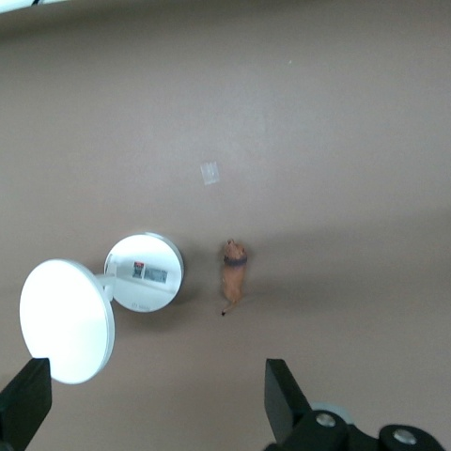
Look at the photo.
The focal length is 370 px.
L/R offset to the tan plush at (234, 256) from the tips in centimetres? Leave out the unit. Use signs: + is right. 7.9
Tell me how much farther the gripper must advance to line up with the tan plush at (234, 256). Answer in centimetres. Leave out the unit. 32.4
